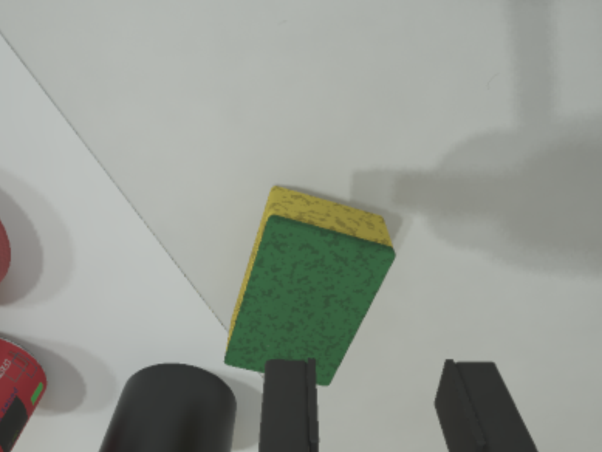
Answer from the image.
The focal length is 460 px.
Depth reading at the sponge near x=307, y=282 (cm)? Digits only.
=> 21.6
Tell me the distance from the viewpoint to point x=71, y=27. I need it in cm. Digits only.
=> 19.9
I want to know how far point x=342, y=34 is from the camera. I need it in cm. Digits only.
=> 20.2
